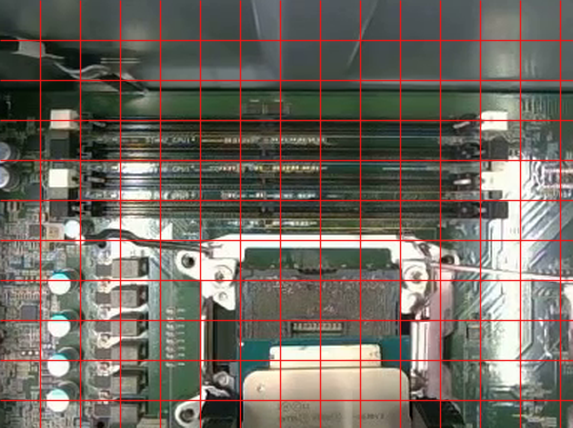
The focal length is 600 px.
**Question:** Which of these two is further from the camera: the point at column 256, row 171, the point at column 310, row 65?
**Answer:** point at column 256, row 171

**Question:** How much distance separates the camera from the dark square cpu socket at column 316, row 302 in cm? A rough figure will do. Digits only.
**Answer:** 22

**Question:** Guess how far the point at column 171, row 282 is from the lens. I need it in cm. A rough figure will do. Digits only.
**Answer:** 22

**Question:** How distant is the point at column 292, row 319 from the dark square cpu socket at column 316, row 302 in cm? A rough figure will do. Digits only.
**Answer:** 1

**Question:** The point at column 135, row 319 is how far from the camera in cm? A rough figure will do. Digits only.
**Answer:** 21

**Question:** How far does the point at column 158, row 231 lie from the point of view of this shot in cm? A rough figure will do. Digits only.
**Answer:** 22

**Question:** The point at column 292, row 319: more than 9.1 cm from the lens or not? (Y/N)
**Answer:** Y

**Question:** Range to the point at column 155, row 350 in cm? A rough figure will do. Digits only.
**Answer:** 22

